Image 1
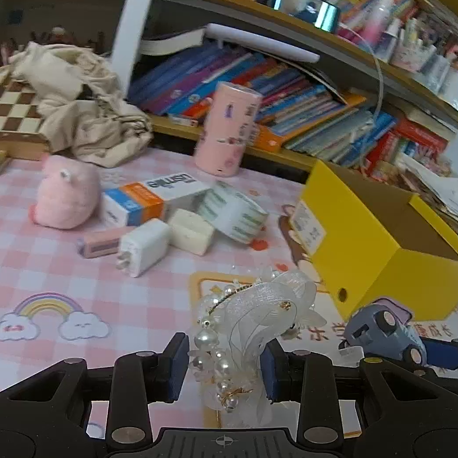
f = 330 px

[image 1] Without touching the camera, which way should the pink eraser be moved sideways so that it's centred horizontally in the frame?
right
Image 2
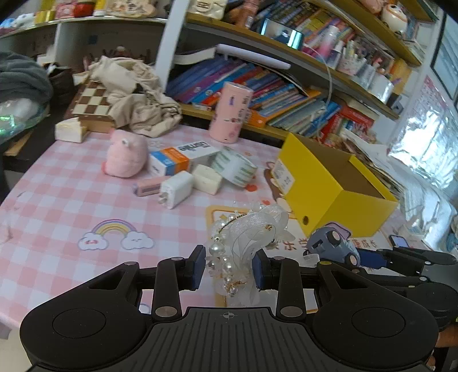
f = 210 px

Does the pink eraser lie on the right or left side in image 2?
left
